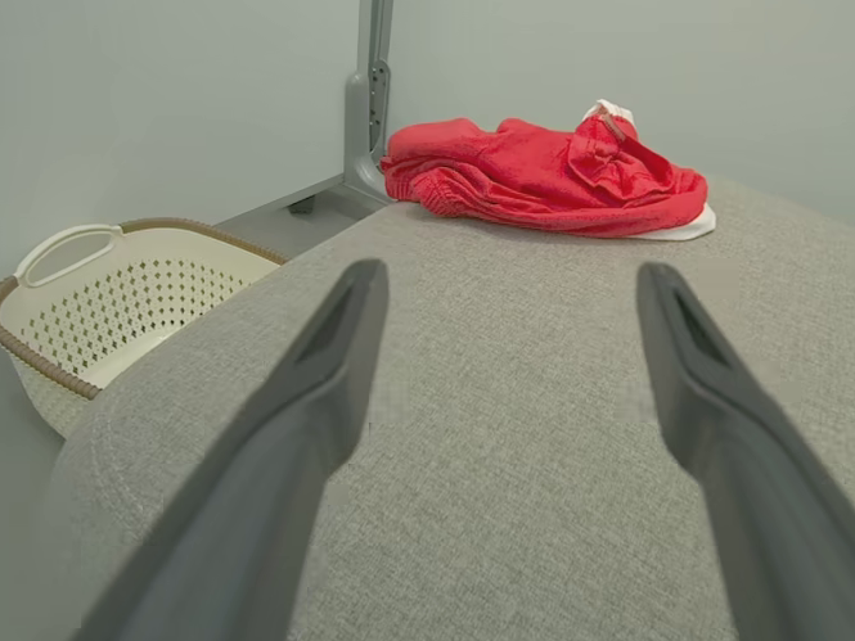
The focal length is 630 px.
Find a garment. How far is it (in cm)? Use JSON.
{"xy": [550, 175], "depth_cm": 40.8}
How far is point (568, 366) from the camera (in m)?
0.305
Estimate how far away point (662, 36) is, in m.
0.824
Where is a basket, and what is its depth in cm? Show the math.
Pixel: (106, 299)
Edge pixels: (16, 369), (199, 222)
Size in the image = sqrt((199 - 16)**2 + (369 - 222)**2) = 235 px
Physical size ~ 25.0 cm
Depth = focal length * physical size / size in the image = 630 * 25.0 / 235 = 67.0 cm
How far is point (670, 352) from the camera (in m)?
0.088
